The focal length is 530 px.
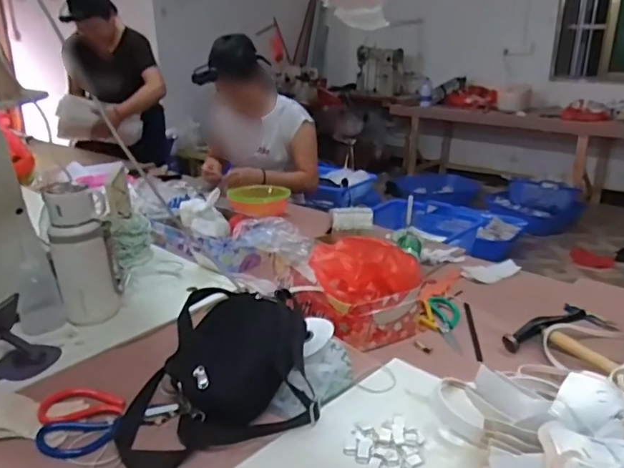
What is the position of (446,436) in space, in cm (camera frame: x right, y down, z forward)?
(15.7, 23.5, 60.9)

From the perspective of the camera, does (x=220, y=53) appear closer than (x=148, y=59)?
Yes

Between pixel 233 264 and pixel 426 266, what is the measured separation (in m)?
0.457

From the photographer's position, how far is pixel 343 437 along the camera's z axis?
0.617m

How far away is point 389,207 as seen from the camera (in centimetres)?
210.5

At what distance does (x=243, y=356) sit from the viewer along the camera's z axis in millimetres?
713

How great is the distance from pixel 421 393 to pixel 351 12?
825 millimetres

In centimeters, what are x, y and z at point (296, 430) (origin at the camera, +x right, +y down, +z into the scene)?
(-1.8, 23.5, 63.0)

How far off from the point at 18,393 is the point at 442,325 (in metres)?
0.708

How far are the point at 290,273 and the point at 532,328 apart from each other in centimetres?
46.6

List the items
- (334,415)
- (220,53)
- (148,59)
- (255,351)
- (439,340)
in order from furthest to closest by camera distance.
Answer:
(148,59), (220,53), (439,340), (255,351), (334,415)

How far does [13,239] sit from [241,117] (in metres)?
1.199

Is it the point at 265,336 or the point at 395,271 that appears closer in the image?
the point at 265,336

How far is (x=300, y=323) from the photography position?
77.2cm

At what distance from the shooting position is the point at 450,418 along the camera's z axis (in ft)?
2.092

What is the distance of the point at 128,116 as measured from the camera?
209.9 centimetres

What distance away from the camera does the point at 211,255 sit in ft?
3.834

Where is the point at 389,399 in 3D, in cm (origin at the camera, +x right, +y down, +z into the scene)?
(10.1, 21.5, 68.2)

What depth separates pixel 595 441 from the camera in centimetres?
46.9

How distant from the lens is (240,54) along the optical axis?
1.736 metres

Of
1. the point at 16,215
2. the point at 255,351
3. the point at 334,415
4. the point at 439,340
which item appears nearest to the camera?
the point at 334,415

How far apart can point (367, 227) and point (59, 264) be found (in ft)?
2.570

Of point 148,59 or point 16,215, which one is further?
point 148,59
